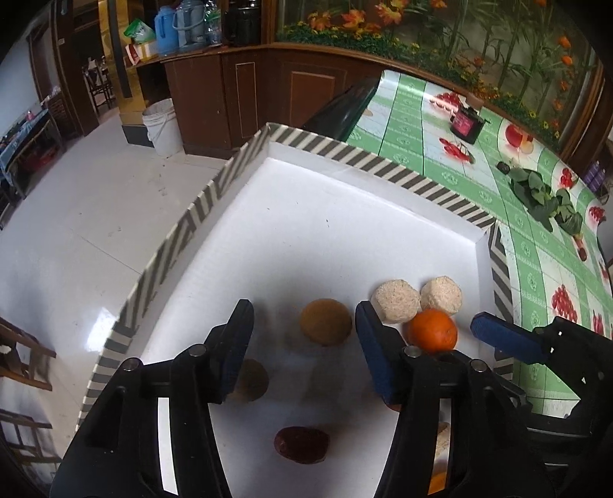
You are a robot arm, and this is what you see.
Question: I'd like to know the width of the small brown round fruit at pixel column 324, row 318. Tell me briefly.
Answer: My estimate is 0.028 m.

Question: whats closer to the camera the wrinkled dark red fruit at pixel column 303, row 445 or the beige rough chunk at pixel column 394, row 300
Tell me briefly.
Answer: I'd say the wrinkled dark red fruit.

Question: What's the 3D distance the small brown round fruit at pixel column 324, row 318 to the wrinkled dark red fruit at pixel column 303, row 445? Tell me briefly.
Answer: Somewhere around 0.068 m.

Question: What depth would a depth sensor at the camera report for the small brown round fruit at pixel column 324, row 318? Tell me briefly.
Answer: The depth is 0.118 m.

